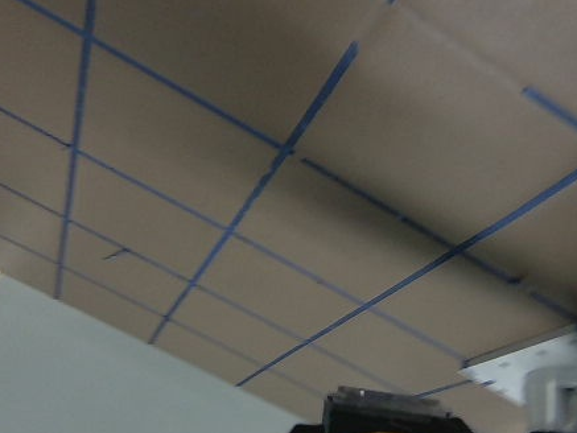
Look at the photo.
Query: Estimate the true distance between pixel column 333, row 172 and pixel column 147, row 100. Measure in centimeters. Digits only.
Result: 21.0
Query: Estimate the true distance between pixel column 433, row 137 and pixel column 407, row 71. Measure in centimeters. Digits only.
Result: 7.2
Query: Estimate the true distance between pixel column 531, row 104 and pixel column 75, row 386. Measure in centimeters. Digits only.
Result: 124.7
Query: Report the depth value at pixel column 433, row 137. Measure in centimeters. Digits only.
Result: 54.5
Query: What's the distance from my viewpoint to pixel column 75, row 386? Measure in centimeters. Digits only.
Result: 141.7
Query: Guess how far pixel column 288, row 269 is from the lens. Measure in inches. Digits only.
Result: 32.0
